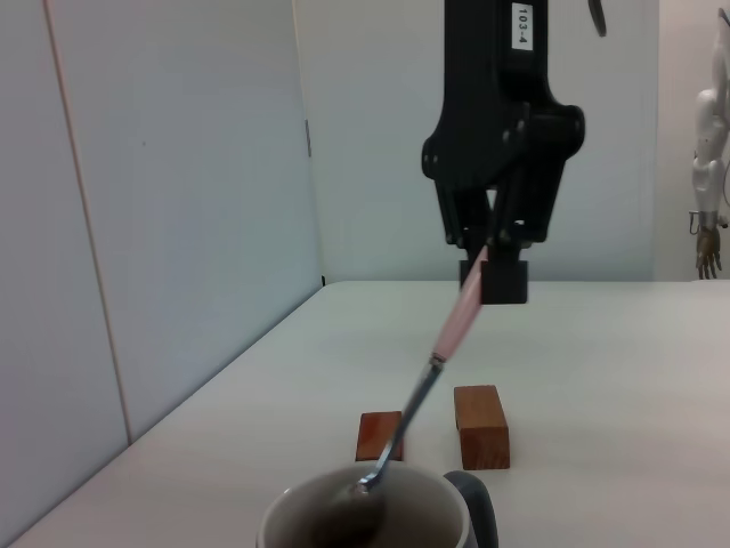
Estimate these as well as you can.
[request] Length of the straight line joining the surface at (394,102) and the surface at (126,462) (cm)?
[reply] 50.2
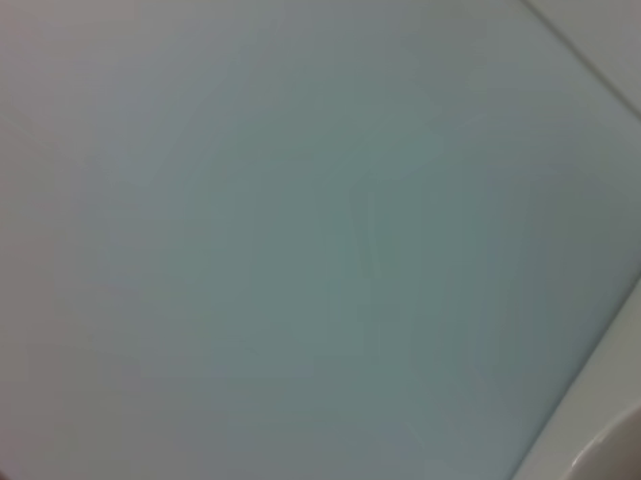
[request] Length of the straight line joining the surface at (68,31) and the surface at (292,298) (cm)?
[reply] 18.1
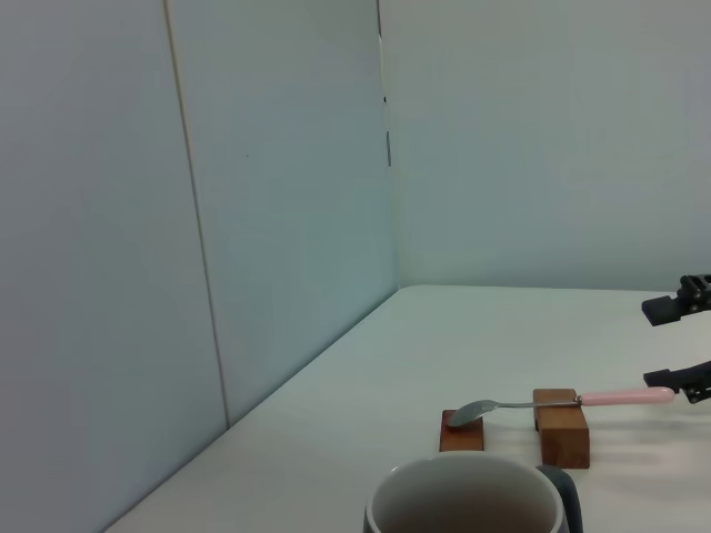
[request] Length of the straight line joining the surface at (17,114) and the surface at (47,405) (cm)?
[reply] 16.4
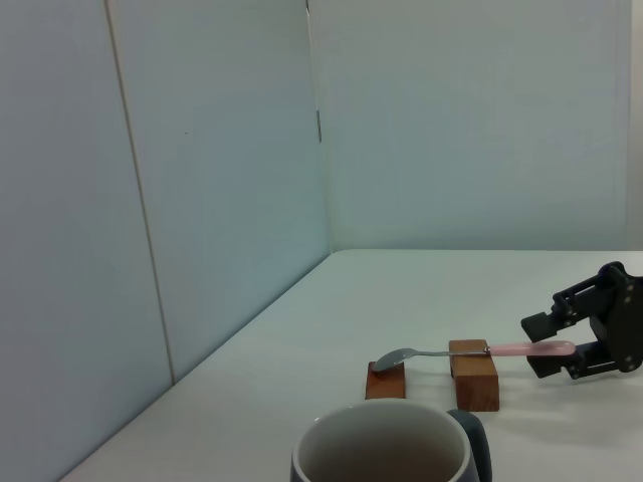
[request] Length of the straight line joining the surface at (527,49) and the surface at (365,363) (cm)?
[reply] 45.9
